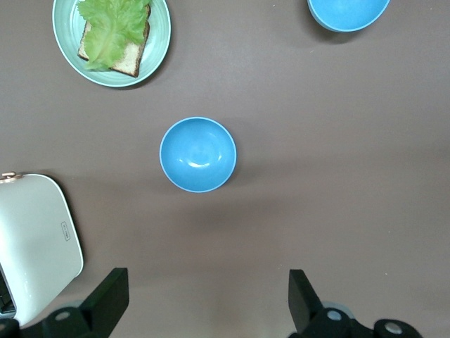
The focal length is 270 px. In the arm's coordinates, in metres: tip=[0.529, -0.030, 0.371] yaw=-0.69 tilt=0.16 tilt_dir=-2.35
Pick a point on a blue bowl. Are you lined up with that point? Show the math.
Blue bowl: at (197, 149)
Going straight down, the gripper lands at: (224, 159)
Gap right in the picture ~ -0.049 m
Gap up in the picture ~ 0.018 m
Picture right, in the arm's axes = (cos(yaw), sin(yaw)) = (cos(-0.69), sin(-0.69)) = (0.771, -0.637)
Picture up, in the arm's axes = (-sin(yaw), cos(yaw)) = (0.637, 0.771)
Move = gap right * picture right + gap up * picture up = -0.049 * (0.771, -0.637) + 0.018 * (0.637, 0.771) = (-0.026, 0.045) m
Goal = tip + move = (0.529, -0.030) + (-0.026, 0.045) = (0.503, 0.015) m
Distance to move = sqrt((-0.026)**2 + 0.045**2) = 0.052 m
Lined up (within 0.02 m)? 0.052 >= 0.02, so no
